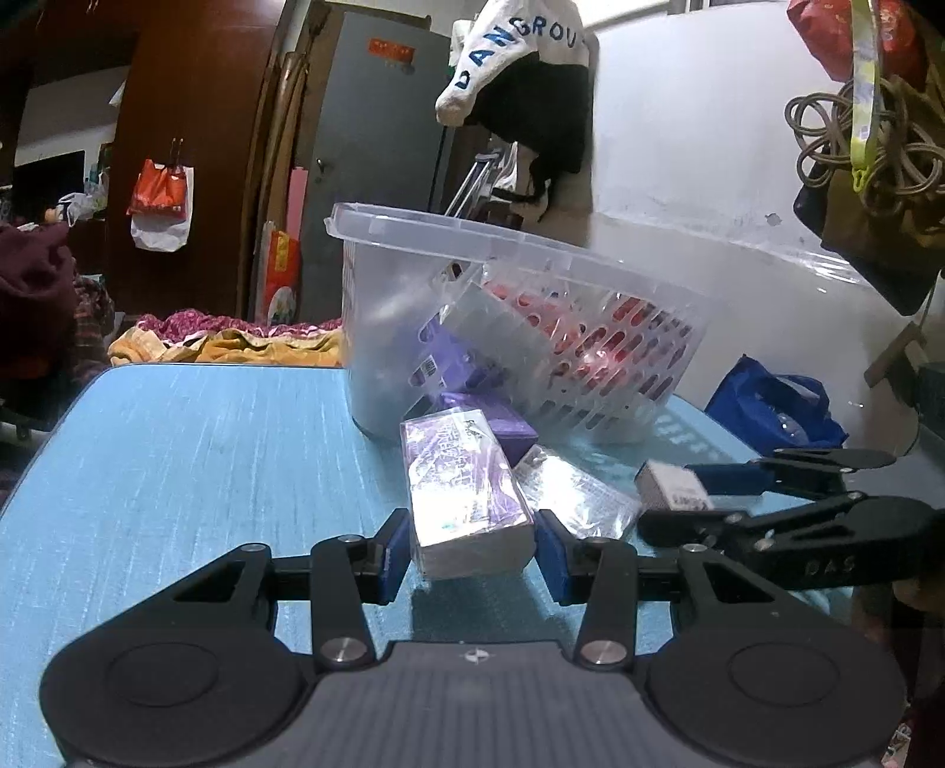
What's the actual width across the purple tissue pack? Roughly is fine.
It's about 38 millimeters across.
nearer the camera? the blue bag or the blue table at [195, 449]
Looks like the blue table.
